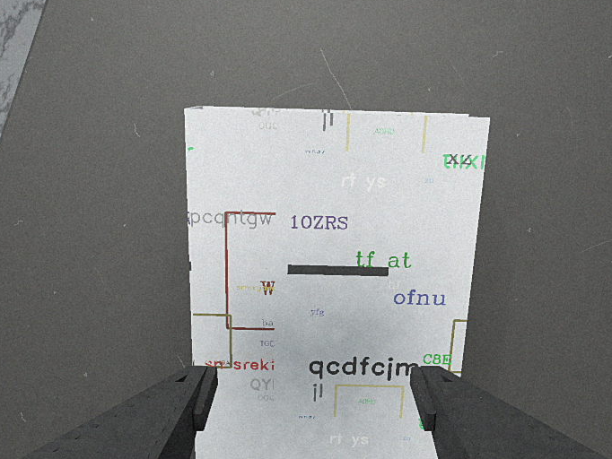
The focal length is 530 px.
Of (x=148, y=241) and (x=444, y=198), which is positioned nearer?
(x=444, y=198)

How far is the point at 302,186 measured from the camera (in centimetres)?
20.9

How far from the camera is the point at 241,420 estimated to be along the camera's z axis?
9.31 inches

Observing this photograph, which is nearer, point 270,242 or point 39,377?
point 270,242

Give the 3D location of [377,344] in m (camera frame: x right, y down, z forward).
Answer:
(0.031, 0.049, 0.227)

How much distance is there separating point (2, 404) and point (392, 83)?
24.5 centimetres

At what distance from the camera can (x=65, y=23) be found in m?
0.220

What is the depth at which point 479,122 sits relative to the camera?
0.202 metres

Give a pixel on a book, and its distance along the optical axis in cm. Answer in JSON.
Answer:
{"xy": [327, 279], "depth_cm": 21.9}

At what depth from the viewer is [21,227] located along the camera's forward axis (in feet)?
0.796

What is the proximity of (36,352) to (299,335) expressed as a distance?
133 millimetres

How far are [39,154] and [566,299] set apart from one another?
0.252 meters

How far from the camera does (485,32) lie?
0.724 ft

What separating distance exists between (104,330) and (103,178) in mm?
74

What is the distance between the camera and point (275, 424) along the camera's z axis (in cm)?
23.7

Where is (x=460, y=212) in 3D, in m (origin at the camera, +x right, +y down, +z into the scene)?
(0.062, -0.007, 0.211)

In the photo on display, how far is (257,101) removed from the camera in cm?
22.8

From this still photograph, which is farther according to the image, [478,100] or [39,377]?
[39,377]
